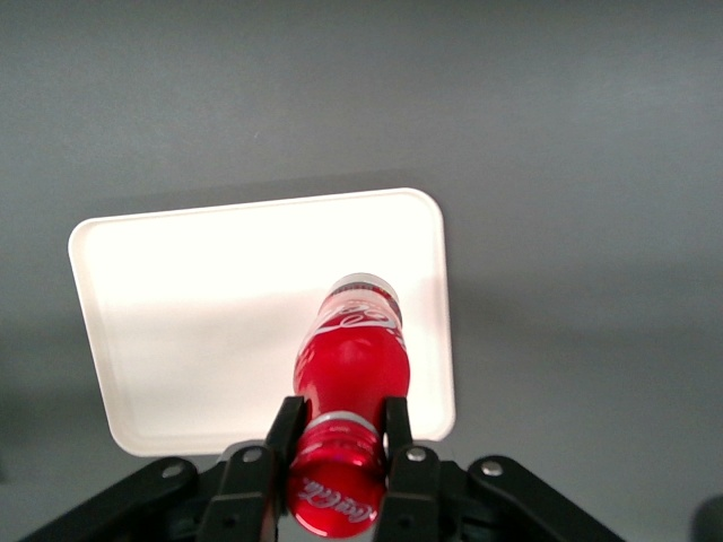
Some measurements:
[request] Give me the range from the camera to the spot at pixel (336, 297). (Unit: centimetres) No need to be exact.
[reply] 24cm
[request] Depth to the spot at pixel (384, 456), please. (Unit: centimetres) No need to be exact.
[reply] 13cm
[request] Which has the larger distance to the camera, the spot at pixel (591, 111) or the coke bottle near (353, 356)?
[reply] the spot at pixel (591, 111)
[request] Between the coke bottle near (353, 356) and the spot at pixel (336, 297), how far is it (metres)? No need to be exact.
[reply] 0.08m
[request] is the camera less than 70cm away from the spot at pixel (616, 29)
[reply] yep
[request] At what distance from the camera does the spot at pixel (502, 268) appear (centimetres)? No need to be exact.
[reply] 43cm
